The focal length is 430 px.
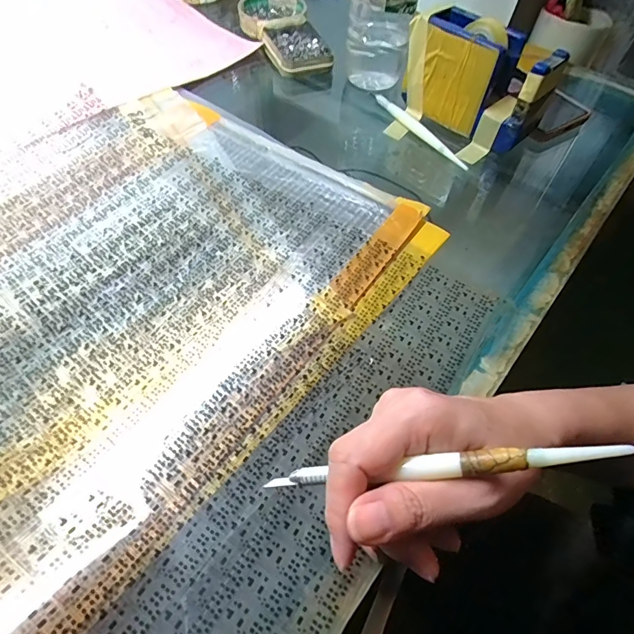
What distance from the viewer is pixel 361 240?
328 mm

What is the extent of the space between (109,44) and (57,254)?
29.9 cm

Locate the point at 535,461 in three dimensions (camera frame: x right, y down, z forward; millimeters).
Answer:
(84, 56, 164)

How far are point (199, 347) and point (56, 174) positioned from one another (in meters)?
0.217

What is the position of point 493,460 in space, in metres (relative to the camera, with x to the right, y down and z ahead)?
(0.070, 0.057, 0.168)

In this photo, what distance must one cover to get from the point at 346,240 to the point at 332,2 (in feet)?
1.774

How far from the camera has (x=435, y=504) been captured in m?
0.170

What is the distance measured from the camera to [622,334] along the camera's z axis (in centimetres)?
145.1

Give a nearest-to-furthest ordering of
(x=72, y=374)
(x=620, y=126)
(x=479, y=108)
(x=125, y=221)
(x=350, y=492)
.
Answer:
(x=350, y=492)
(x=72, y=374)
(x=125, y=221)
(x=479, y=108)
(x=620, y=126)

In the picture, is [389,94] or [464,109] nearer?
[464,109]

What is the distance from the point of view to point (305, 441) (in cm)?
24.3

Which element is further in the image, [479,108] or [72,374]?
[479,108]

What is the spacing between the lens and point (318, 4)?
0.670 metres

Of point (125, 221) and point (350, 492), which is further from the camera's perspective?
point (125, 221)

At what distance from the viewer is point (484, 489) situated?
17.3 centimetres

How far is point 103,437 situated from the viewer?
0.770ft

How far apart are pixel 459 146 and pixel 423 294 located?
0.210 meters

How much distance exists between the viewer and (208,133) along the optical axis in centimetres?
39.9

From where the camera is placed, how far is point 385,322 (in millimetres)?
289

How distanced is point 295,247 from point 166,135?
0.183 m

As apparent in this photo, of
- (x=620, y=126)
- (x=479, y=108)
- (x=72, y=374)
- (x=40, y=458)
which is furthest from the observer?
(x=620, y=126)

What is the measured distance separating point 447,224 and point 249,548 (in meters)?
0.477

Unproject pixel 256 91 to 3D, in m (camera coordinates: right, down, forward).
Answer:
(-0.112, -0.418, 0.788)
